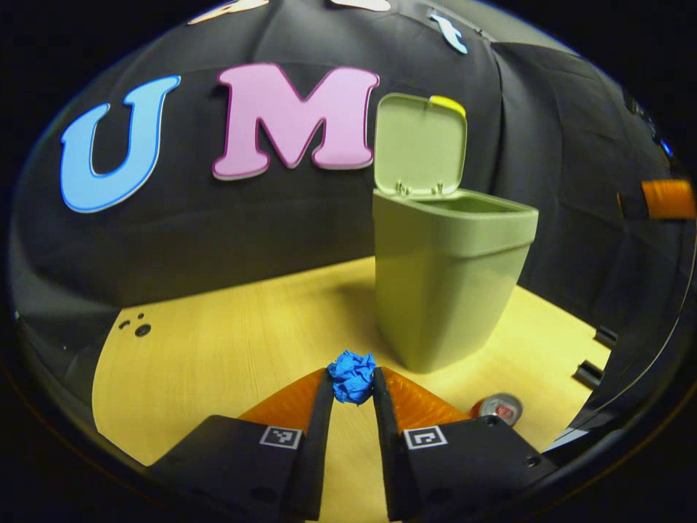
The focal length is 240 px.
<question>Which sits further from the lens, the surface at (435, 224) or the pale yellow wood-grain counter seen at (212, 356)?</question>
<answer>The pale yellow wood-grain counter seen at (212, 356).</answer>
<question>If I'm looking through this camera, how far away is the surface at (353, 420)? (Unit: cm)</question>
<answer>24.5 cm.</answer>
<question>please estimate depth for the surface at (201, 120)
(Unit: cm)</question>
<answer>29.8 cm.</answer>
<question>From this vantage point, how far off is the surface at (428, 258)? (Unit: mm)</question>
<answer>240 mm.</answer>
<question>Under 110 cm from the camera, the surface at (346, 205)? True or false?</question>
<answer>True.</answer>
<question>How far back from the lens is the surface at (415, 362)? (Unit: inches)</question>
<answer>12.4 in.</answer>
